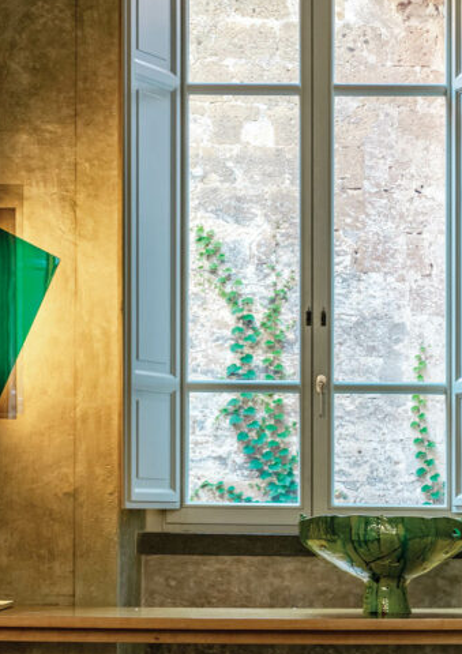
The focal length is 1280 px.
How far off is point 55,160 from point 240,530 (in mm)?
1719

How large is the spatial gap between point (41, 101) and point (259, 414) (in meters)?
1.58

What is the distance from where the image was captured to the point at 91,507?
17.1 feet

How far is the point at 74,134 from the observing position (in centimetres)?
538

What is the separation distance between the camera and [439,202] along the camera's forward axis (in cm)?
557

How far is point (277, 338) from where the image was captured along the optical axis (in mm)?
5515

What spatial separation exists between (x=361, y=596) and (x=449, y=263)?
146 centimetres

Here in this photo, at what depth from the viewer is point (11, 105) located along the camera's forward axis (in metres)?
5.40

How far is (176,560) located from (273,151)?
71.2 inches

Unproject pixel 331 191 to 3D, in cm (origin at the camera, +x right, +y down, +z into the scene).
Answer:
(43, -58, 553)

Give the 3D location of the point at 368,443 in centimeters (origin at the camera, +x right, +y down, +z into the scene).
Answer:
(59, 50, 545)

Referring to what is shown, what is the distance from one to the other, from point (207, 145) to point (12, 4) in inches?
38.4

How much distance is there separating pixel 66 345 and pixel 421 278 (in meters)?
1.54

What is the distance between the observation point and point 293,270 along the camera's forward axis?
18.2ft

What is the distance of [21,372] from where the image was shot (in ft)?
17.4

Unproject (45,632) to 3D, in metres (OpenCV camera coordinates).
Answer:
(-0.66, 1.09, 4.53)

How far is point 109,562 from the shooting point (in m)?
5.18

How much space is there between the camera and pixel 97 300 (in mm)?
5335
